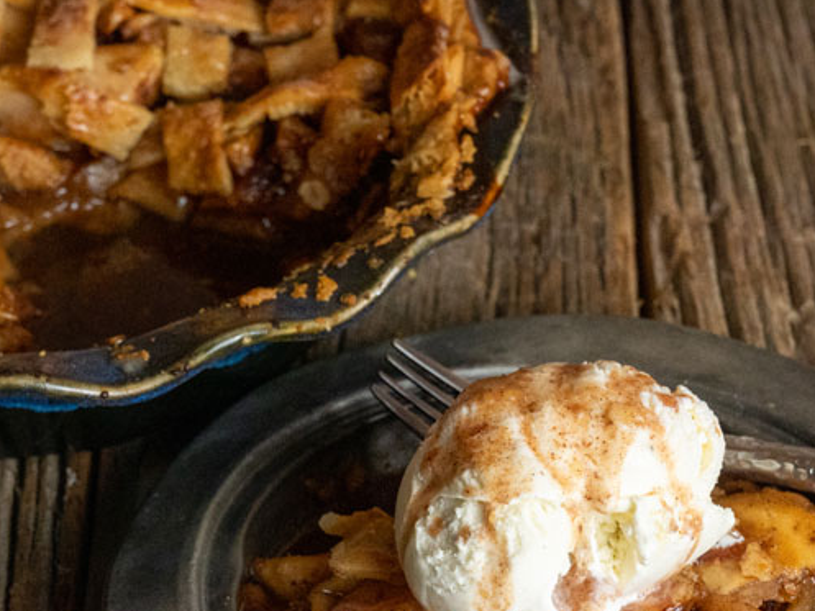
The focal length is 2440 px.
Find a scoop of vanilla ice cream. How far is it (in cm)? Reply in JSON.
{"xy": [556, 502], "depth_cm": 51.8}
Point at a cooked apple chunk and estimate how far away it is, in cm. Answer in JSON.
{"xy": [781, 543], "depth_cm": 54.7}
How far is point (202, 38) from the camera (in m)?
0.670
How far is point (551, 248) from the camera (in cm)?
70.0
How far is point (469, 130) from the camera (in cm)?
61.0
